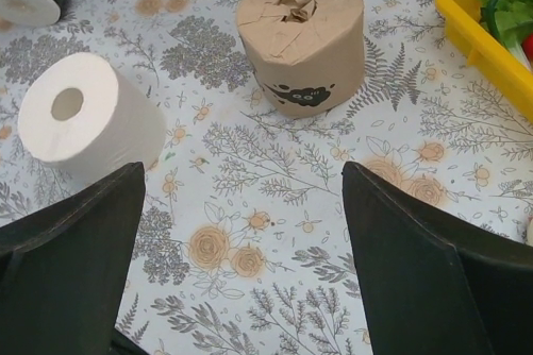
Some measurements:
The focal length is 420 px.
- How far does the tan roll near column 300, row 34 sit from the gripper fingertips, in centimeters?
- Approximately 21.3 cm
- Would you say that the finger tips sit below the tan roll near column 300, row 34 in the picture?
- Yes
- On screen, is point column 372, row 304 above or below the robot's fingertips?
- Below
